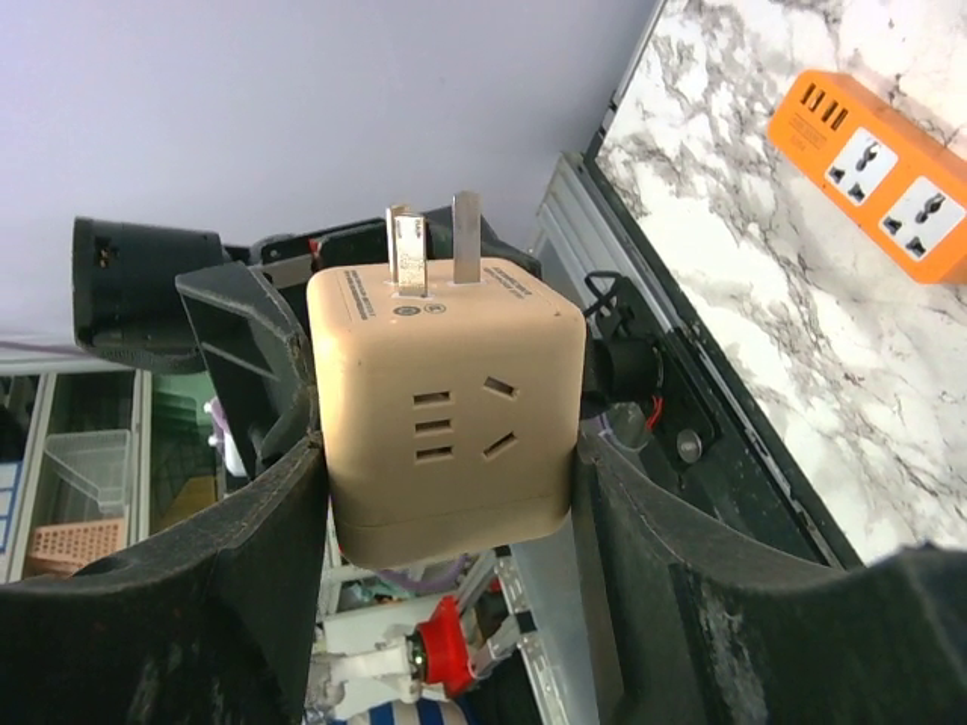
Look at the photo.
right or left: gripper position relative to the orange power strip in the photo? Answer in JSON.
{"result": "left"}
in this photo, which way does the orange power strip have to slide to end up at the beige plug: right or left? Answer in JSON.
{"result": "left"}
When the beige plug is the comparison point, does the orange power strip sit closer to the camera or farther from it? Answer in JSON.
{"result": "farther"}
